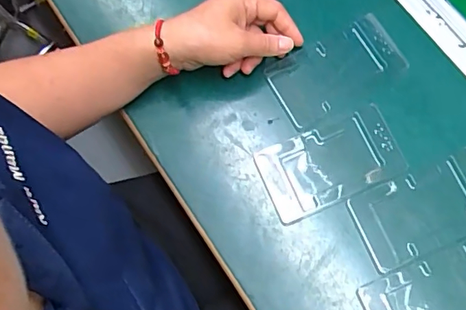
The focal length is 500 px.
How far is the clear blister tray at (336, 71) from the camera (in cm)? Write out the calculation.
Endpoints: (280, 103), (390, 37)
Real span ≈ 12.8 cm
Apparent span = √((390 - 280)² + (103 - 37)²) = 128 px
Distance = focal length × real span / apparent span = 500 × 12.8 / 128 = 50.0 cm
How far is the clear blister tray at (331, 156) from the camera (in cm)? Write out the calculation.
Endpoints: (267, 192), (392, 135)
Real span ≈ 12.9 cm
Apparent span = √((392 - 267)² + (192 - 135)²) = 137 px
Distance = focal length × real span / apparent span = 500 × 12.9 / 137 = 47.1 cm
